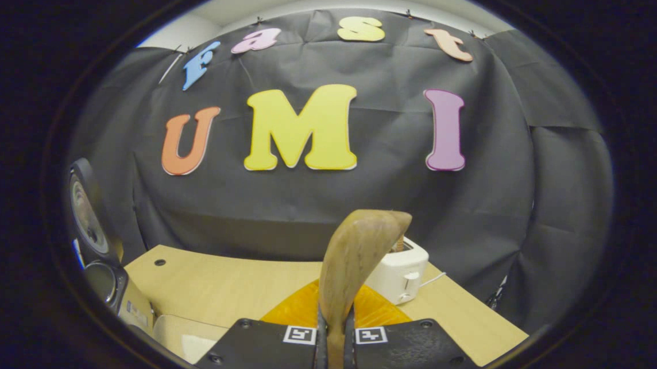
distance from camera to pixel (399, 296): 313 millimetres
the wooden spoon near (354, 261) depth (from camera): 77 millimetres
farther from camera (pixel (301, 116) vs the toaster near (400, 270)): Pixel (301, 116)
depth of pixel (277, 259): 585 millimetres
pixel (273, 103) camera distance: 560 millimetres
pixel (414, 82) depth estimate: 504 millimetres
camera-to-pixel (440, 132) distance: 487 millimetres
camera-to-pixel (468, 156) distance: 498 millimetres
